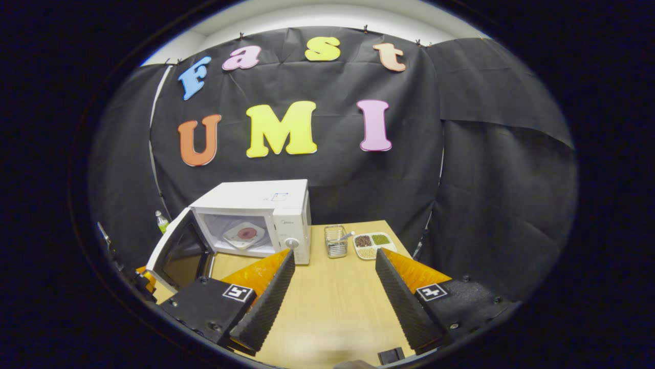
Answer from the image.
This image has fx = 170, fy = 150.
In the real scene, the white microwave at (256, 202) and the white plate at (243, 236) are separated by 22.4cm, point to point.
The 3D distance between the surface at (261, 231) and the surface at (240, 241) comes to 10.4cm.
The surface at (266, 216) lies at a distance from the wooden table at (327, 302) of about 34.4cm.
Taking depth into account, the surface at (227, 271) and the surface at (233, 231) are 20.2cm apart.
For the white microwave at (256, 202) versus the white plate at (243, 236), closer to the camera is the white microwave.
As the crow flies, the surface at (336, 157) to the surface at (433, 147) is 59.2cm.
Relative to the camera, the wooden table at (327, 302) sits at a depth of 35.9cm.
